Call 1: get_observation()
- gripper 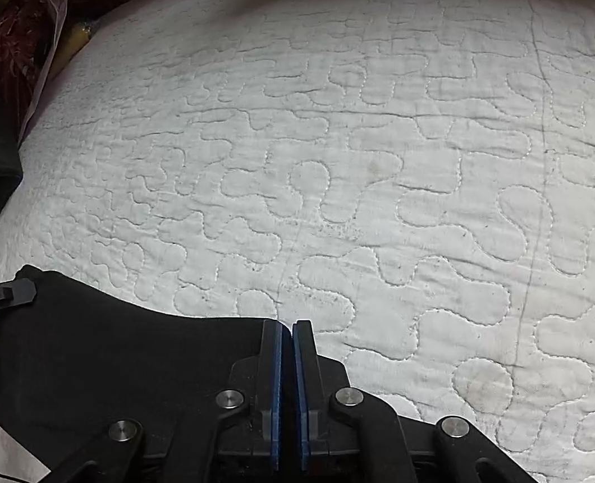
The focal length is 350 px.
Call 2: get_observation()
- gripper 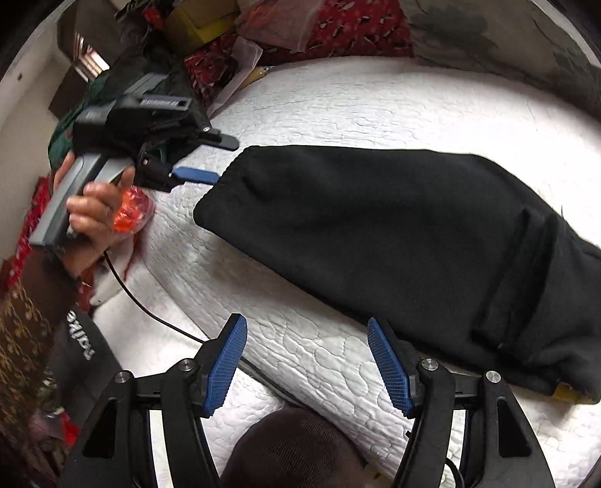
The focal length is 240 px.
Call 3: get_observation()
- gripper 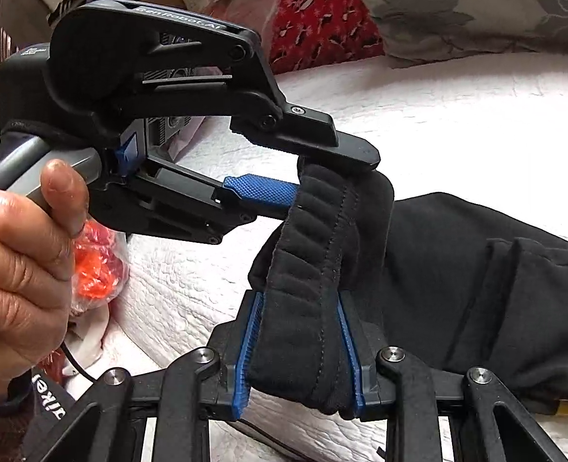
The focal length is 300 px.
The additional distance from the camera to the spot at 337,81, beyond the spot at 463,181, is 0.242 m.
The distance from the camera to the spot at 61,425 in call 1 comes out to 0.137 m.
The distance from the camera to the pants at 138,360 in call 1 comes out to 0.129 m.
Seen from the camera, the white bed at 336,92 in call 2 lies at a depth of 0.326 m.
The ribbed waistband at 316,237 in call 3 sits 0.112 m from the camera.
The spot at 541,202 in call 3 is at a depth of 0.182 m.
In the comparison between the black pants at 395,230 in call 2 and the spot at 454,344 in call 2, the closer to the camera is the spot at 454,344 in call 2.
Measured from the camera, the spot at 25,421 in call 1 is 0.145 m away.
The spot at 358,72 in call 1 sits 0.166 m from the camera.
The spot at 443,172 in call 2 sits 0.160 m from the camera.
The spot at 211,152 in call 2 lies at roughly 0.395 m from the camera.
